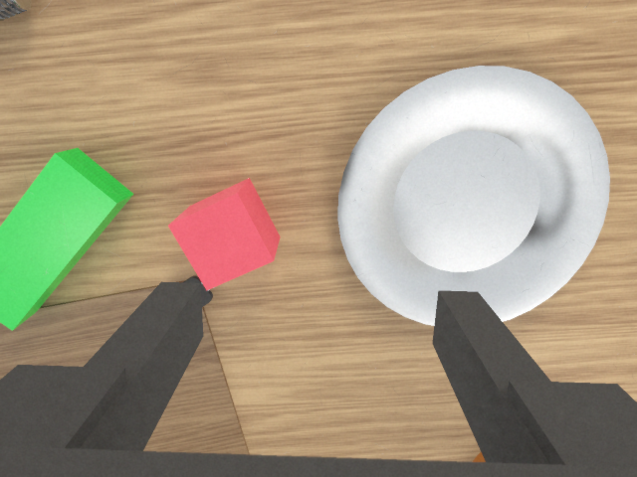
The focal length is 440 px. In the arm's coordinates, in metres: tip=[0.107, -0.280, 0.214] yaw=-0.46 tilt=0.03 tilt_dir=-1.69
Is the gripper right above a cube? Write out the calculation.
Cube: at (227, 235)
Going straight down, the gripper lands at: (319, 217)
Gap right in the picture ~ -0.048 m
Gap up in the picture ~ 0.001 m
Picture right, in the arm's axes = (cos(yaw), sin(yaw)) = (cos(-0.46), sin(-0.46)) = (0.896, -0.444)
Picture up, in the arm's axes = (-sin(yaw), cos(yaw)) = (0.444, 0.896)
Move = gap right * picture right + gap up * picture up = -0.048 * (0.896, -0.444) + 0.001 * (0.444, 0.896) = (-0.043, 0.022) m
Goal = tip + move = (0.107, -0.280) + (-0.043, 0.022) = (0.064, -0.258) m
Length of the move = sqrt((-0.043)**2 + 0.022**2) = 0.048 m
Lined up (within 0.02 m)? 0.048 >= 0.02, so no
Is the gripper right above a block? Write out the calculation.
Block: at (53, 231)
Going straight down, the gripper lands at: (319, 217)
Gap right in the picture ~ -0.150 m
Gap up in the picture ~ -0.004 m
Picture right, in the arm's axes = (cos(yaw), sin(yaw)) = (cos(-0.46), sin(-0.46)) = (0.896, -0.444)
Picture up, in the arm's axes = (-sin(yaw), cos(yaw)) = (0.444, 0.896)
Move = gap right * picture right + gap up * picture up = -0.150 * (0.896, -0.444) + (-0.004) * (0.444, 0.896) = (-0.136, 0.063) m
Goal = tip + move = (0.107, -0.280) + (-0.136, 0.063) = (-0.029, -0.217) m
Length of the move = sqrt((-0.136)**2 + 0.063**2) = 0.150 m
Lined up (within 0.02 m)? 0.150 >= 0.02, so no
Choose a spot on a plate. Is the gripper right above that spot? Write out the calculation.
Plate: at (474, 193)
Going straight down, the gripper lands at: (319, 217)
Gap right in the picture ~ 0.092 m
Gap up in the picture ~ 0.019 m
Picture right, in the arm's axes = (cos(yaw), sin(yaw)) = (cos(-0.46), sin(-0.46)) = (0.896, -0.444)
Picture up, in the arm's axes = (-sin(yaw), cos(yaw)) = (0.444, 0.896)
Move = gap right * picture right + gap up * picture up = 0.092 * (0.896, -0.444) + 0.019 * (0.444, 0.896) = (0.091, -0.024) m
Goal = tip + move = (0.107, -0.280) + (0.091, -0.024) = (0.198, -0.304) m
Length of the move = sqrt(0.091**2 + (-0.024)**2) = 0.094 m
Lined up (within 0.02 m)? 0.094 >= 0.02, so no
